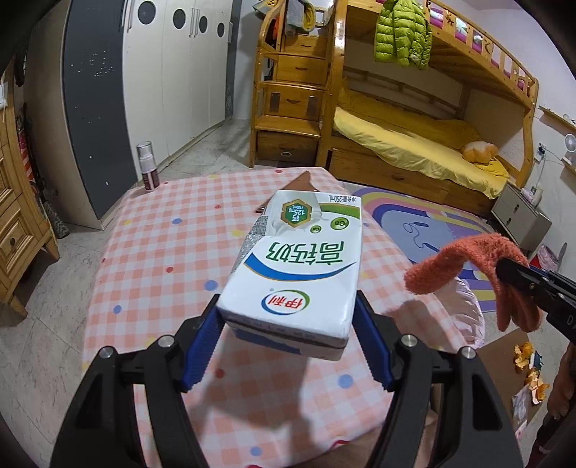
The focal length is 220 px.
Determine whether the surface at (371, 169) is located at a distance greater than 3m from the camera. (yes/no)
No.
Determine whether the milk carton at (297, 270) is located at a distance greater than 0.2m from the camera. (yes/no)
No.
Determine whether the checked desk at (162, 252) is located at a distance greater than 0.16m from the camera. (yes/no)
Yes.
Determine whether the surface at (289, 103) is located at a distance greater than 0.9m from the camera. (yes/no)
Yes.
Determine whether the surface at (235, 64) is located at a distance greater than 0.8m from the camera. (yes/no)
Yes.
